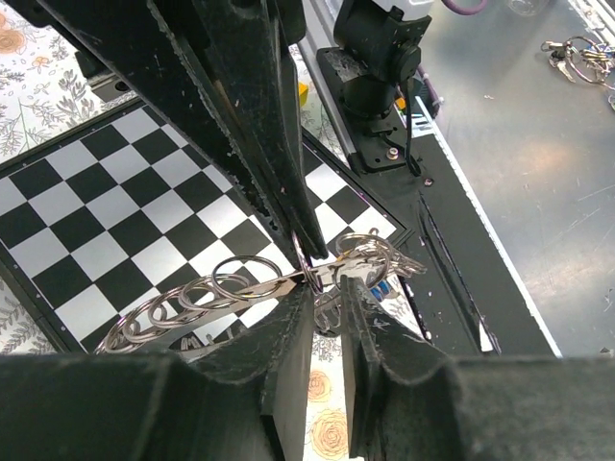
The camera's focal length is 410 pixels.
Between the spot at column 455, row 330 and the spot at column 270, row 370, the object deeper in the scene is the spot at column 455, row 330.
Measured in 3D, the distance from the spot at column 377, row 101 to the spot at column 270, row 370 is 45.1 centimetres.
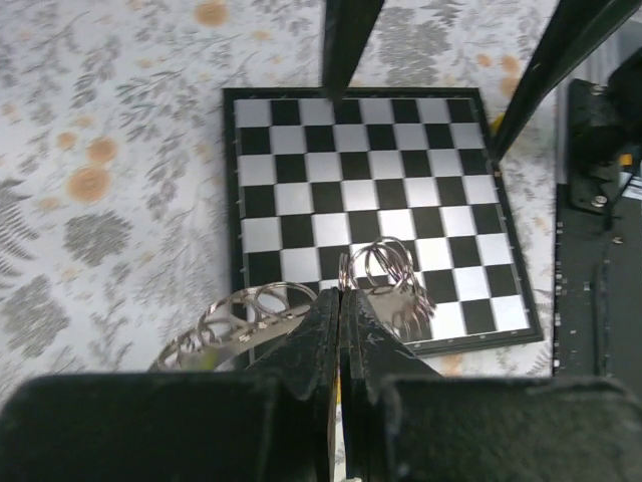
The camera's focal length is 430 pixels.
Between the spot at column 38, row 152 and the spot at column 512, row 58, the object deeper in the scene is the spot at column 512, row 58.
Measured in 3D, the distance from the spot at column 544, row 304 to the spot at column 136, row 88 is 52.5 centimetres.
